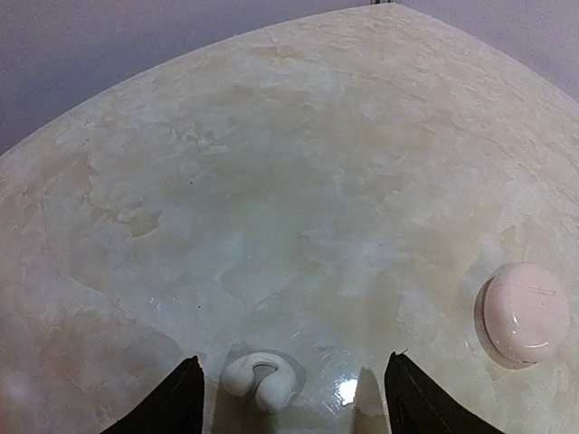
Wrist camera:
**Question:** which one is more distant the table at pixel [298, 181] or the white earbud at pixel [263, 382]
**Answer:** The table

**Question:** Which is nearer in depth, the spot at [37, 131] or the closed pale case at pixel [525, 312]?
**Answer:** The closed pale case at pixel [525, 312]

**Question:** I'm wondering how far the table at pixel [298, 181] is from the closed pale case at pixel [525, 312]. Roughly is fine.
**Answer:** 13 cm

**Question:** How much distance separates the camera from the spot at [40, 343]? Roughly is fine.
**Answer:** 11 cm

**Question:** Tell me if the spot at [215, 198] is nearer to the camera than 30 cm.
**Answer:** Yes

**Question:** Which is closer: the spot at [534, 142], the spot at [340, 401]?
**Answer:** The spot at [340, 401]

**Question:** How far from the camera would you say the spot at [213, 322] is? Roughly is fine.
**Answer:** 12 cm

